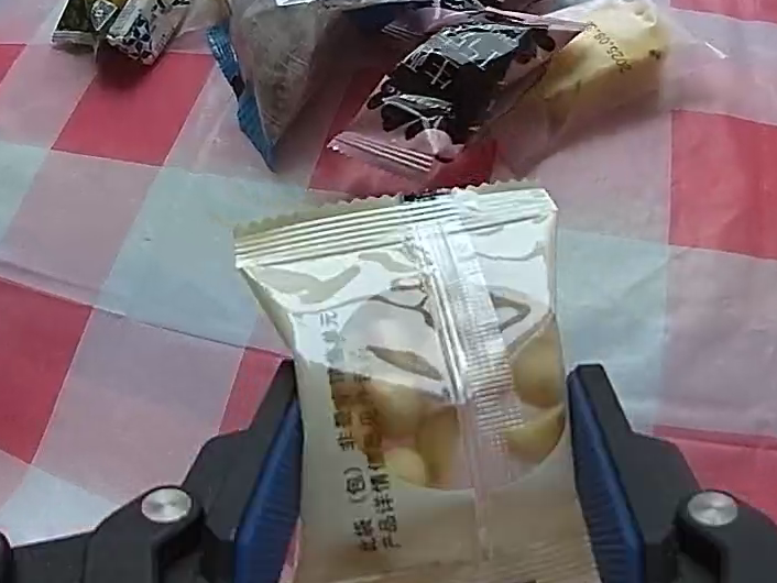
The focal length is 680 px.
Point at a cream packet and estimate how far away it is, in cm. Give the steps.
Location: (411, 312)
Edges: (303, 415), (564, 385)
Span in pixels = √((564 - 303)² + (415 - 385)²) = 263 px
True span ≈ 4.4 cm
Distance from the camera = focal length × true span / span in pixels = 680 × 4.4 / 263 = 11.4 cm
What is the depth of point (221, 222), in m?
0.207
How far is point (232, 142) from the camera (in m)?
0.226
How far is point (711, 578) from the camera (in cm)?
6.9
